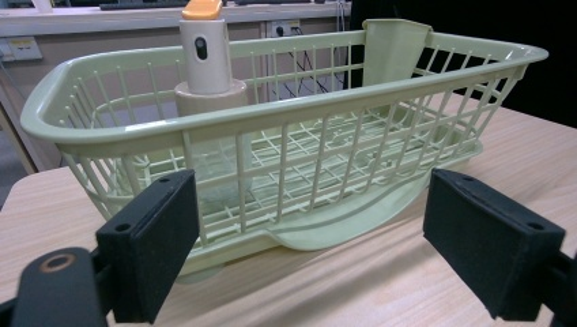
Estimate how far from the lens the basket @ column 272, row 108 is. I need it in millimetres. 163 mm or so.
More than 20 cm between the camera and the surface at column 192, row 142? No.
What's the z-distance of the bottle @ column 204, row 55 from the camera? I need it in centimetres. Maybe 21.3 cm.
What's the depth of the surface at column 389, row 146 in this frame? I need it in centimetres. It's 38.3 cm away.
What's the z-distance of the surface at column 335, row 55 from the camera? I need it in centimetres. It's 183.8 cm away.
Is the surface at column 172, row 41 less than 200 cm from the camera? Yes.
